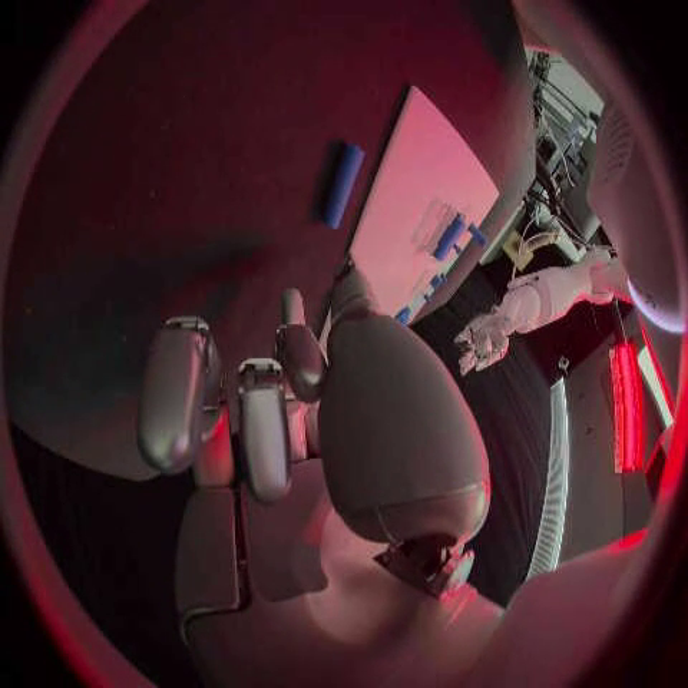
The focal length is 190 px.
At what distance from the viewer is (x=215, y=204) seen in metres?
0.086

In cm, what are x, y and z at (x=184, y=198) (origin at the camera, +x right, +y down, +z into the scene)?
(-8.3, -6.2, 7.2)

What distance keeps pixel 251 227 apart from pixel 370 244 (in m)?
0.124

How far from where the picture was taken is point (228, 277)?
5.00 inches

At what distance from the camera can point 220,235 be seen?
10.1cm

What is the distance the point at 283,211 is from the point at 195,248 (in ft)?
0.201

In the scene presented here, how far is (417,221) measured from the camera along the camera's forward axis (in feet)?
0.678

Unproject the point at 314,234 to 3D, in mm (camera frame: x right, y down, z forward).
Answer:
(-19, -71, 148)

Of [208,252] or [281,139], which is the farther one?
[208,252]

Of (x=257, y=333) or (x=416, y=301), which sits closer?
(x=257, y=333)

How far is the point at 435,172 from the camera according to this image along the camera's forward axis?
158 mm

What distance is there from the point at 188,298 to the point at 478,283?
2.588 metres

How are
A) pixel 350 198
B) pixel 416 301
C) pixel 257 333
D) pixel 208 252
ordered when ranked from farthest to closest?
pixel 416 301 > pixel 257 333 > pixel 350 198 > pixel 208 252

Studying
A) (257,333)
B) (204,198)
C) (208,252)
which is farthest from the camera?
(257,333)

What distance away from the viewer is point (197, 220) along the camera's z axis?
3.34 inches

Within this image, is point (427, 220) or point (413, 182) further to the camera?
point (427, 220)

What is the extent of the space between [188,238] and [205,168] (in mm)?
36

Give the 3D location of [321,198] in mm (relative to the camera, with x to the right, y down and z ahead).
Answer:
(-12, -85, 126)

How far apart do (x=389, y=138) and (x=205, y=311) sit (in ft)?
0.593

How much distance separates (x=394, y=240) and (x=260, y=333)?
17.5 centimetres

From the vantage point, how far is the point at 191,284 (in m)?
0.109

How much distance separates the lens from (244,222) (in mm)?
106

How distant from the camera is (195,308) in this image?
0.124 metres
